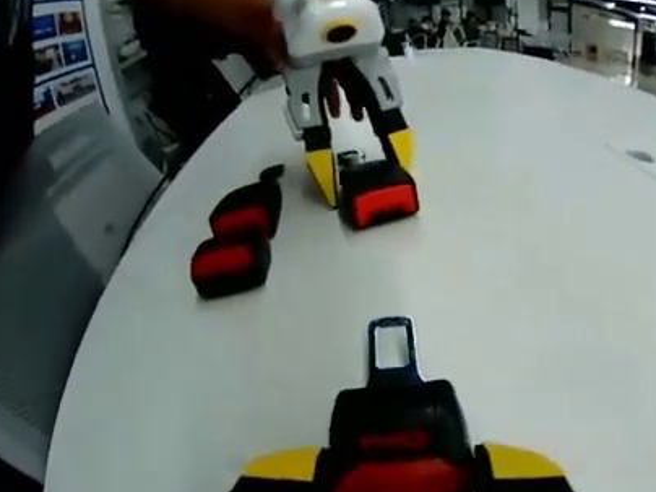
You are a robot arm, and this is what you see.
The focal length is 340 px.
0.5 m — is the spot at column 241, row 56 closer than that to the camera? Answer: No.
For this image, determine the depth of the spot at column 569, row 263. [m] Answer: Approximately 0.17 m.
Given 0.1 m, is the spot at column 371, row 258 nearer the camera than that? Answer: No.
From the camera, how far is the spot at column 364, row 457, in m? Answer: Approximately 0.09 m.
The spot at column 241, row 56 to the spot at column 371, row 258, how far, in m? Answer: Approximately 1.37 m.
